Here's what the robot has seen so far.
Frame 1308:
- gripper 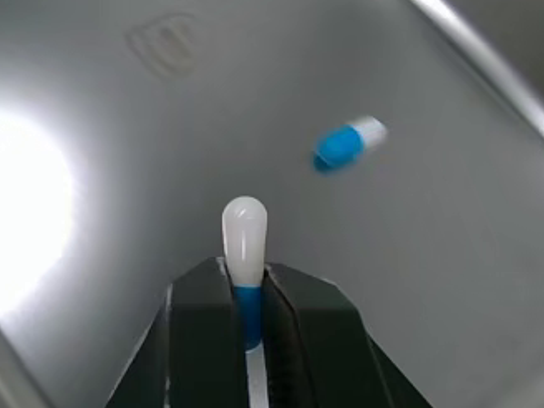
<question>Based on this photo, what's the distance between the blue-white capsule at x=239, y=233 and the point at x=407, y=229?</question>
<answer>It comes to 9.5 centimeters.</answer>
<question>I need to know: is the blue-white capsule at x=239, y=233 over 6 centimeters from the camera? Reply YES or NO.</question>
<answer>YES.</answer>
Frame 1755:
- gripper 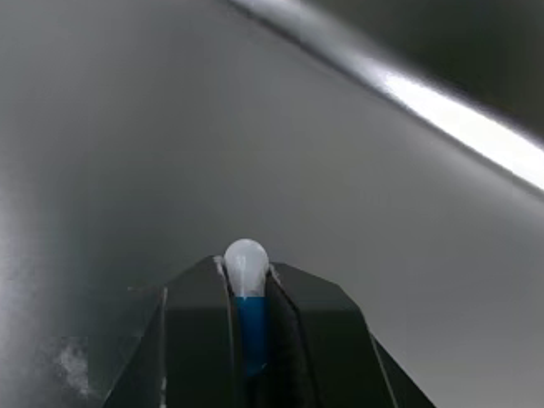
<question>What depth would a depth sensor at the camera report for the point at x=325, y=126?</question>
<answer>The point at x=325, y=126 sits about 12.6 centimeters away.</answer>
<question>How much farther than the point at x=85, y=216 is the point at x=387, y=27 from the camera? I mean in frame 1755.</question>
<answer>Roughly 2.1 centimeters.</answer>
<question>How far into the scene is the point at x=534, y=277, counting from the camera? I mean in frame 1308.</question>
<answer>I'd say 19.1 centimeters.</answer>
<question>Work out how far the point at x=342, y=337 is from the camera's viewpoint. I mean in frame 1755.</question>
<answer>Around 7.5 centimeters.</answer>
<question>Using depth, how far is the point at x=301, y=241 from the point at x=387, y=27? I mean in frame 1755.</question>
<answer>Roughly 4.5 centimeters in a straight line.</answer>
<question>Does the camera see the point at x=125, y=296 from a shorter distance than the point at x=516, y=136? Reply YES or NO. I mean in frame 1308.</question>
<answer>YES.</answer>
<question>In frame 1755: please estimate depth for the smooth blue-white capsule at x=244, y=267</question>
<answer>Around 10.2 centimeters.</answer>
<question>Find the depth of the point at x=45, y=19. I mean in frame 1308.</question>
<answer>It's roughly 18.5 centimeters from the lens.</answer>
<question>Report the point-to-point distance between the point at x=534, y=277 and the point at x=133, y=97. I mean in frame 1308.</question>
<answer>Estimated: 12.5 centimeters.</answer>
